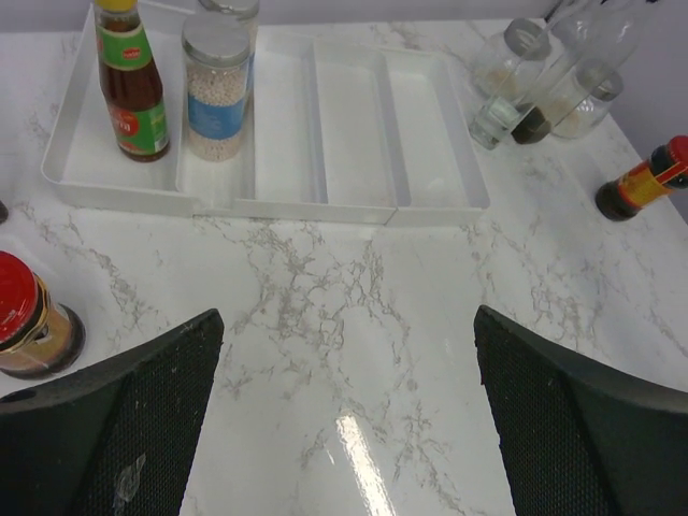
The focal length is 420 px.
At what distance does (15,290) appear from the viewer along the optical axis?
0.26 meters

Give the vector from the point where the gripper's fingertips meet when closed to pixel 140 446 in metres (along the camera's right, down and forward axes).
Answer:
(-0.045, 0.023, -0.057)

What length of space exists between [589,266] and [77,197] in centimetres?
64.3

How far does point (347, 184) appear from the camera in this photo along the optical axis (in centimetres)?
52.8

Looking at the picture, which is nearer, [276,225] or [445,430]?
[445,430]

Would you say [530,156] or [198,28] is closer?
[198,28]

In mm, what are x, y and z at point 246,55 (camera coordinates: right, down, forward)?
(-94, -185, 379)

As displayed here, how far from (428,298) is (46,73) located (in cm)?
51.0

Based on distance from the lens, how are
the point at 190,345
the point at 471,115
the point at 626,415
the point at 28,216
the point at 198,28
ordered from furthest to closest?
the point at 471,115
the point at 28,216
the point at 198,28
the point at 190,345
the point at 626,415

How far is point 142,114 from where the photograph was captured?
400mm

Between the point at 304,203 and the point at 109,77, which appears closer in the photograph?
the point at 109,77

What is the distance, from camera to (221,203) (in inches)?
18.46

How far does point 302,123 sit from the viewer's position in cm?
54.7

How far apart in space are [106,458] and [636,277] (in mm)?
716

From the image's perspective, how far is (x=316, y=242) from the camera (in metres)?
0.49

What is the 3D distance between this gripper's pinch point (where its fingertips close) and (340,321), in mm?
313

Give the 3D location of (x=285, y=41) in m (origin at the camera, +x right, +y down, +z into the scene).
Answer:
(-0.088, -0.297, 0.569)

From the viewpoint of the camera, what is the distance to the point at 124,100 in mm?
380

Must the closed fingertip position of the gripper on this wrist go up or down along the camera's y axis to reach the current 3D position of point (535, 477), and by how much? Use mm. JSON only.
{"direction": "down", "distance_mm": 32}

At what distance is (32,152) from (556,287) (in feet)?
2.10

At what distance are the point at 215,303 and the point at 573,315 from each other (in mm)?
452

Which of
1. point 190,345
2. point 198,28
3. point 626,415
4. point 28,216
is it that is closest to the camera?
point 626,415

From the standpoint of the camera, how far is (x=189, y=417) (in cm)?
11.9

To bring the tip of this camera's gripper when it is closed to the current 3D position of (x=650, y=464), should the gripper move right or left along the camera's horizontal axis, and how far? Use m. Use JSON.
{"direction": "right", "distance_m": 0.044}

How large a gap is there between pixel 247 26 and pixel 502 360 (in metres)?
0.41

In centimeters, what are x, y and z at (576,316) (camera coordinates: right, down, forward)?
(30.1, 7.6, 55.5)

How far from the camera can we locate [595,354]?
0.54 metres
